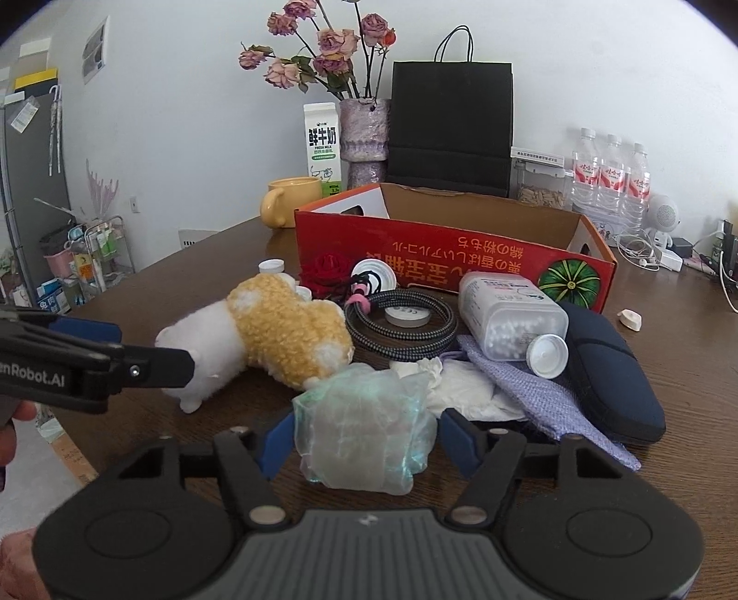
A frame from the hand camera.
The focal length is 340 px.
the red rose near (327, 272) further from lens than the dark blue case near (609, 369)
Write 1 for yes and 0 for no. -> 1
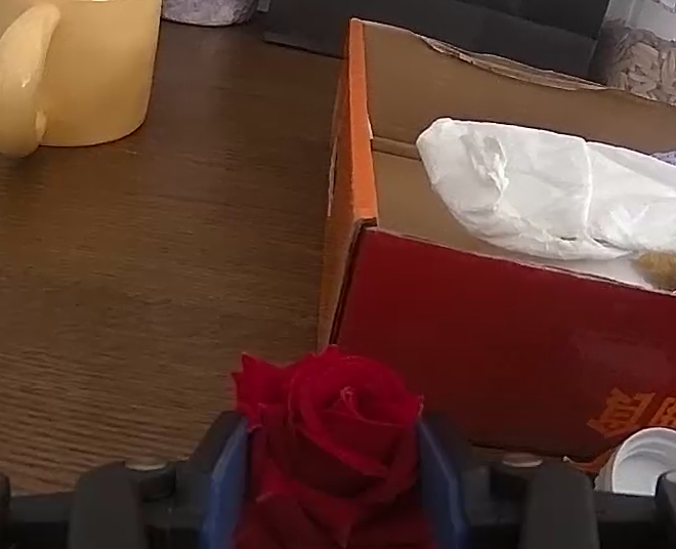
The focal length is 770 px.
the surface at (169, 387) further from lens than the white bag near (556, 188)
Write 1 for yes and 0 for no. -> 0
